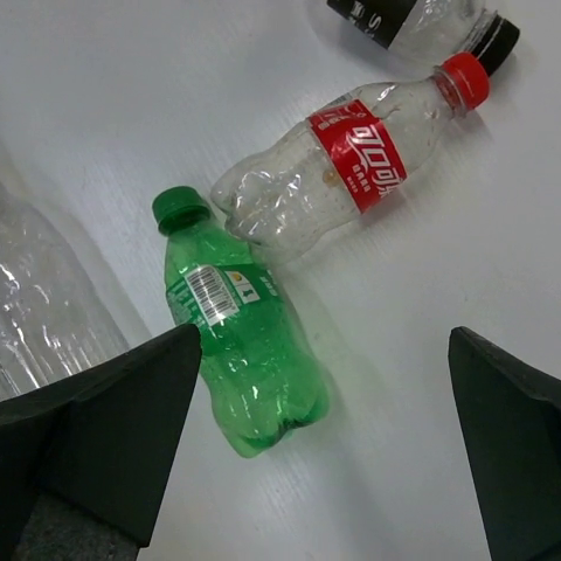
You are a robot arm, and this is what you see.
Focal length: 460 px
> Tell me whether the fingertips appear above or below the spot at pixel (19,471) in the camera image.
above
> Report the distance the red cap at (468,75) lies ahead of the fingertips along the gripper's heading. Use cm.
15.2
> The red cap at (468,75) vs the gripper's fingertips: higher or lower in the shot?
higher
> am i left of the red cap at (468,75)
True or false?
true
